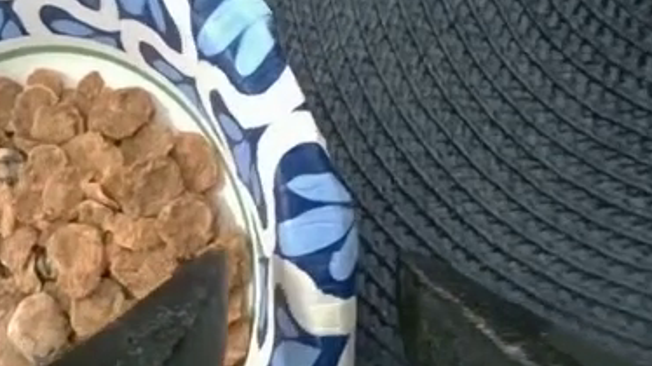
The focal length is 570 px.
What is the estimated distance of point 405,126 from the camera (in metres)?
0.14

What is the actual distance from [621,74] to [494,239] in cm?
4.6

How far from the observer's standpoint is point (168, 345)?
0.215ft

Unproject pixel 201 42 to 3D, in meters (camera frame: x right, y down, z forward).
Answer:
(-0.024, -0.027, 0.105)

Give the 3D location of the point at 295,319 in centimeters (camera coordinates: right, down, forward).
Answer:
(-0.5, 2.3, 9.5)

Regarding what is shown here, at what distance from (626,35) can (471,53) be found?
3.3 centimetres

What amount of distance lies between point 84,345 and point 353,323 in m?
0.05

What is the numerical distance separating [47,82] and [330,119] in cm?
7.9

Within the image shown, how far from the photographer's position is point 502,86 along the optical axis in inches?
5.46

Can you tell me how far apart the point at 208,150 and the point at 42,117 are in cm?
4.9

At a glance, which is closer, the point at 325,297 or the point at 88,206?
the point at 325,297

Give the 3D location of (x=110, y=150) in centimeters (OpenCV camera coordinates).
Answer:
(-5.8, -0.9, 14.6)

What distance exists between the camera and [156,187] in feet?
0.47

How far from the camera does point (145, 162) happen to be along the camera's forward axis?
0.471ft

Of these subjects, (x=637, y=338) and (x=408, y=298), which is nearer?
(x=408, y=298)

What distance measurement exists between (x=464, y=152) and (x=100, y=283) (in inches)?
3.84

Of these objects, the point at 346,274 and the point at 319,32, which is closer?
the point at 346,274

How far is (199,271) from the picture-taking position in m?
0.09

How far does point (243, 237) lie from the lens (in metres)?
0.14

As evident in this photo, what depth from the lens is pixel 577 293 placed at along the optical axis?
13.3cm

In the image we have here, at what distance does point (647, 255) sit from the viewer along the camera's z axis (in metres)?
0.13
